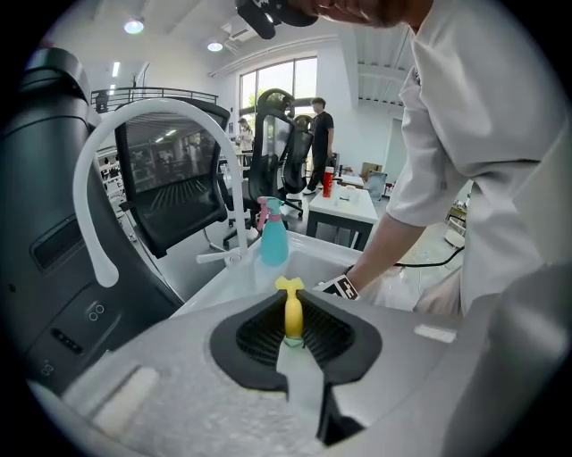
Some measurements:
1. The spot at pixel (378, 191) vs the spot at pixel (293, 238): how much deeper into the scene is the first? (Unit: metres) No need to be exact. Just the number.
2.98
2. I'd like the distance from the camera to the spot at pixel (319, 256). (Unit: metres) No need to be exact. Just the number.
0.41
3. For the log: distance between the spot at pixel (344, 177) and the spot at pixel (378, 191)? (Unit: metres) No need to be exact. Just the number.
2.39
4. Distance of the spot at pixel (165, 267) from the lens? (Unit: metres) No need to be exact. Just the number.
0.84
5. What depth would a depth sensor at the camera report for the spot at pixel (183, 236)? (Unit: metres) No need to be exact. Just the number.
0.54
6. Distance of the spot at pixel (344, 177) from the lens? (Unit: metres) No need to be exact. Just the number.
1.90
